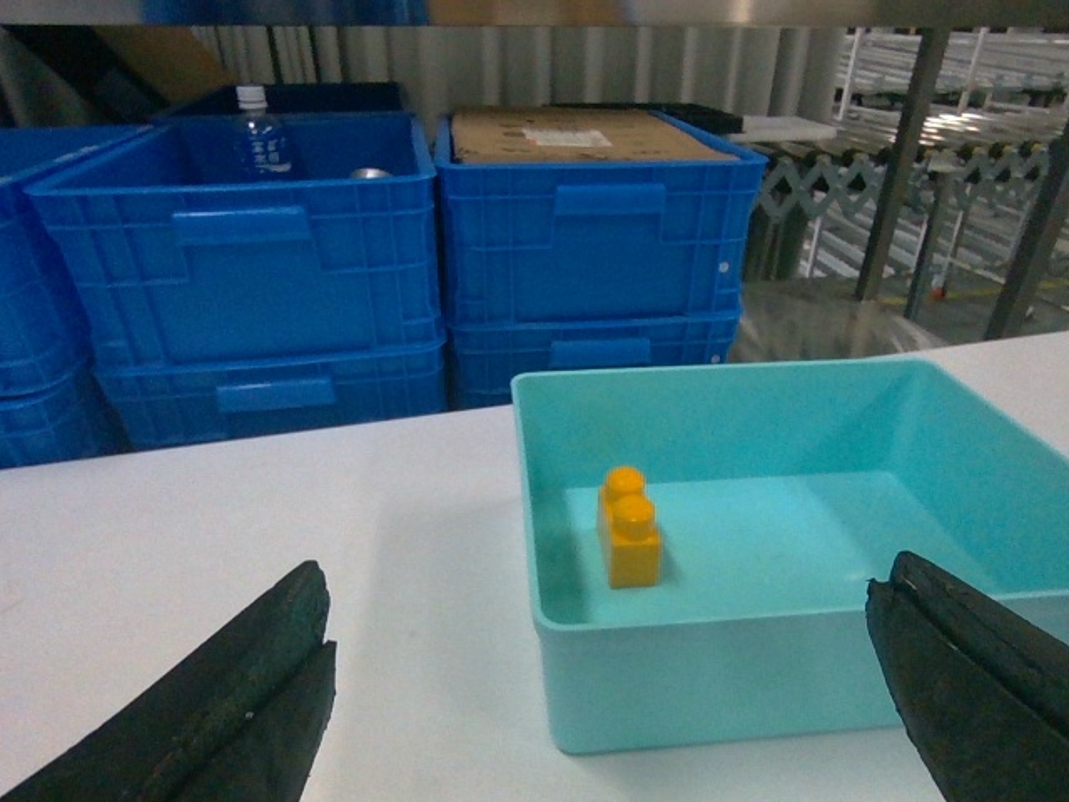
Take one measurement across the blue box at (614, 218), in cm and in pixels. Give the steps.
Physical size ≈ 30.5 cm
Edges: (443, 222), (748, 215)
Size in pixels = √((748 − 443)² + (222 − 215)²) = 305 px
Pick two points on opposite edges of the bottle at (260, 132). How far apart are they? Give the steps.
Physical size ≈ 5.6 cm
Edges: (236, 137), (284, 129)
Size in pixels = √((284 − 236)² + (137 − 129)²) = 49 px
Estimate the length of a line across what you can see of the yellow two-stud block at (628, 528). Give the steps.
Physical size ≈ 7.8 cm
Edges: (616, 467), (640, 585)
Size in pixels = √((640 − 616)² + (585 − 467)²) = 120 px
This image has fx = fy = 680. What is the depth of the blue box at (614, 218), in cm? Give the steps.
Depth = focal length × physical size ÷ size in pixels = 680 × 30.5 ÷ 305 = 68.0 cm
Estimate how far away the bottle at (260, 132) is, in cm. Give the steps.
Depth = focal length × physical size ÷ size in pixels = 680 × 5.6 ÷ 49 = 77.7 cm
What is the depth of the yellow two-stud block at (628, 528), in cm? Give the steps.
Depth = focal length × physical size ÷ size in pixels = 680 × 7.8 ÷ 120 = 44.2 cm
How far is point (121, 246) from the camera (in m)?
0.554
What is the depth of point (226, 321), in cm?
60.4
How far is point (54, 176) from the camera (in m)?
0.571
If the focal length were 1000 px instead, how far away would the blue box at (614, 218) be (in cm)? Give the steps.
Depth = focal length × physical size ÷ size in pixels = 1000 × 30.5 ÷ 305 = 100.0 cm
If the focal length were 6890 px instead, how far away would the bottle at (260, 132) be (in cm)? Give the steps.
Depth = focal length × physical size ÷ size in pixels = 6890 × 5.6 ÷ 49 = 787.4 cm
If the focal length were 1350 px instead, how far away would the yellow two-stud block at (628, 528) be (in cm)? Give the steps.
Depth = focal length × physical size ÷ size in pixels = 1350 × 7.8 ÷ 120 = 87.8 cm
